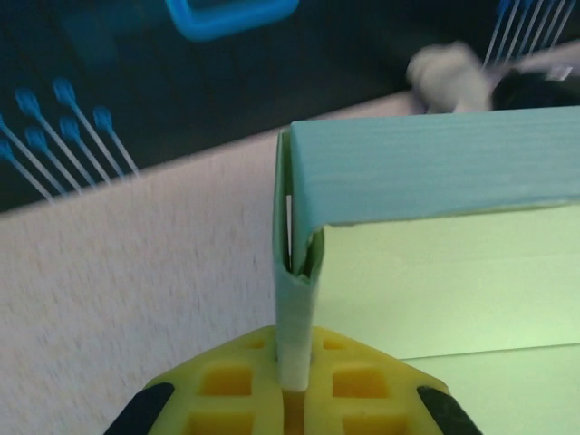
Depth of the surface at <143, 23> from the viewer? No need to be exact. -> 13in.
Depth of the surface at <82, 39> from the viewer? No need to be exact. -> 13in.
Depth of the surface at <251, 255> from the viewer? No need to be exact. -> 14in.
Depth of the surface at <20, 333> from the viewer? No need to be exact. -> 13in.
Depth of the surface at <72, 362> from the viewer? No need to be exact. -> 12in.
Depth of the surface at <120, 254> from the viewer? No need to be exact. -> 15in.
